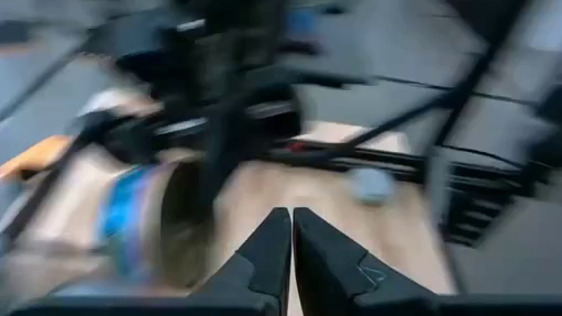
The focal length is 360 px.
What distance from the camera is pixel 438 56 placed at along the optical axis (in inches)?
139.24

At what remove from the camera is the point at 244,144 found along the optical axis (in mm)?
263

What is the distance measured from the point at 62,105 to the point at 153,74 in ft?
7.379

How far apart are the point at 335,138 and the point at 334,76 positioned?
0.222 meters

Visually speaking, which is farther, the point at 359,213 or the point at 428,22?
the point at 428,22

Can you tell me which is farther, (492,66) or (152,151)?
(492,66)

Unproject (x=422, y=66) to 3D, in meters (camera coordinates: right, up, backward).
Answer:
(1.292, 0.836, -3.337)

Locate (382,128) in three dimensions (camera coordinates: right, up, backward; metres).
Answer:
(0.198, 0.059, -0.715)

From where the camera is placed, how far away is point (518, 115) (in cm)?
301.1

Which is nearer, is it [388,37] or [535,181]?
[535,181]

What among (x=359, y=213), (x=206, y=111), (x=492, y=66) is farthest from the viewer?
(x=359, y=213)

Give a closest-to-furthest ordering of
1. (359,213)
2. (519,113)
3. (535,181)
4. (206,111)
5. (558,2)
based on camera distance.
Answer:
(206,111)
(359,213)
(535,181)
(519,113)
(558,2)

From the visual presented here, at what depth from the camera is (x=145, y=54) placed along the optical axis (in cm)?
22.9

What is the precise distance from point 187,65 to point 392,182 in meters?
0.585

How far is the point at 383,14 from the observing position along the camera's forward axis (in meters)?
4.178

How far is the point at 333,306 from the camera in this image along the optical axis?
0.067 meters

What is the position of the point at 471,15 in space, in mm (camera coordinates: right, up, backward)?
(2088, 1564, -4032)

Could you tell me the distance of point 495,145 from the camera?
2.621 metres

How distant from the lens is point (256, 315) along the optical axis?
0.034 m

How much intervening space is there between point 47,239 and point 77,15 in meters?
3.152

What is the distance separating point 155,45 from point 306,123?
12.0 centimetres

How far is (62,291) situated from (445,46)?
13.520ft

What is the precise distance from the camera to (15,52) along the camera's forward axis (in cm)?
243.4
